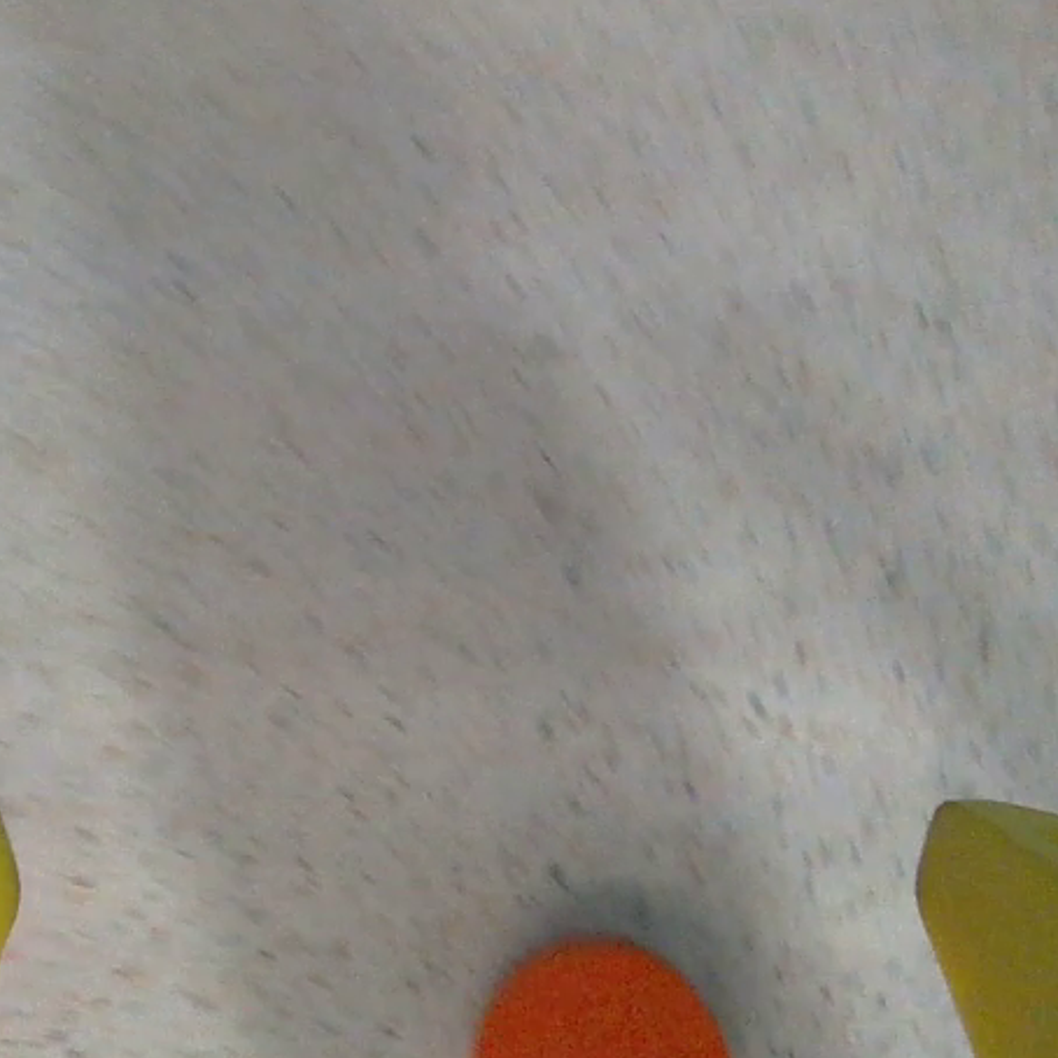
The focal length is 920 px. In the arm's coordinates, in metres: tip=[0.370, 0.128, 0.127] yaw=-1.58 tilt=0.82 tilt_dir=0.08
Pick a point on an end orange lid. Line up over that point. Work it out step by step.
End orange lid: pixel (590, 998)
Where the gripper would land: (511, 850)
Gap right in the image ~ 0.016 m
Gap up in the image ~ -0.029 m
Image right, in the arm's axes = (cos(yaw), sin(yaw)) = (cos(-1.58), sin(-1.58)) = (-0.009, -1.000)
Image up, in the arm's axes = (-sin(yaw), cos(yaw)) = (1.000, -0.009)
Move = gap right * image right + gap up * image up = 0.016 * (-0.009, -1.000) + (-0.029) * (1.000, -0.009) = (-0.029, -0.016) m
Goal = tip + move = (0.370, 0.128) + (-0.029, -0.016) = (0.341, 0.112) m
Length of the move = sqrt((-0.029)**2 + (-0.016)**2) = 0.033 m
Lined up already (within 0.02 m)? 0.033 >= 0.02, so no
